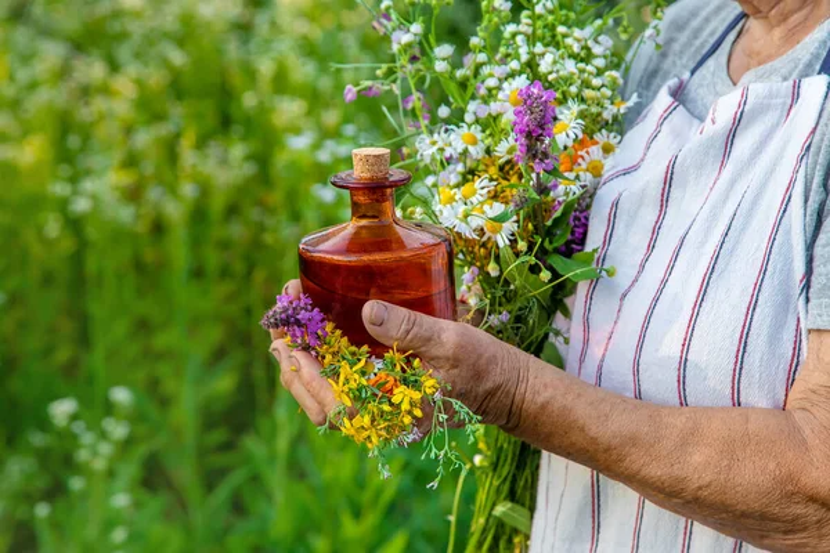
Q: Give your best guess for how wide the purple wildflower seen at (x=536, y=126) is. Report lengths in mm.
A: 26mm.
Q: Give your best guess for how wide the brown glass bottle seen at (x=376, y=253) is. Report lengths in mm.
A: 100mm.
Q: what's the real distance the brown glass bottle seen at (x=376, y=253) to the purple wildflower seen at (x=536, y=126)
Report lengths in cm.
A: 13.7cm.
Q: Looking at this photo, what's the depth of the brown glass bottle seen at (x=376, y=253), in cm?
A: 100.1cm.
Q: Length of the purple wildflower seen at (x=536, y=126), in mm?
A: 60mm.
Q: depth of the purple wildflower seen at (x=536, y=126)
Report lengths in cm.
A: 101.8cm.
